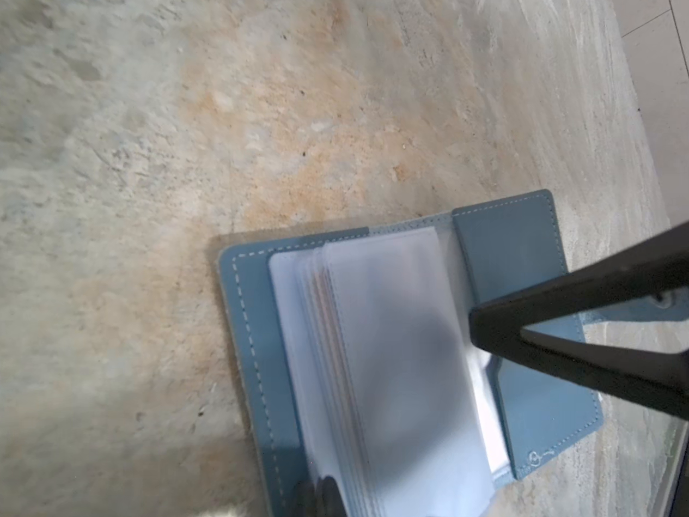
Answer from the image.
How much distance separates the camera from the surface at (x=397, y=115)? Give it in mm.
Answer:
I'd say 164 millimeters.
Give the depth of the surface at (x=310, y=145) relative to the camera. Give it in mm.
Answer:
The camera is 126 millimeters from the surface at (x=310, y=145).
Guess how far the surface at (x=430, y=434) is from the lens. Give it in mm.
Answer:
I'd say 110 millimeters.
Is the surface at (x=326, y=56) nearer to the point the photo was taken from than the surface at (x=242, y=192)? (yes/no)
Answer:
No.
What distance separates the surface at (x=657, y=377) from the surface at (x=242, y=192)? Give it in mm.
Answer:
Just about 133 millimeters.
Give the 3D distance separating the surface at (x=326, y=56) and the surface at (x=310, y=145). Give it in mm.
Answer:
I'd say 38 millimeters.
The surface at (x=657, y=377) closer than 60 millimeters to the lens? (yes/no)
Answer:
No.
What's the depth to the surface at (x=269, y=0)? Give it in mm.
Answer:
I'd estimate 128 millimeters.
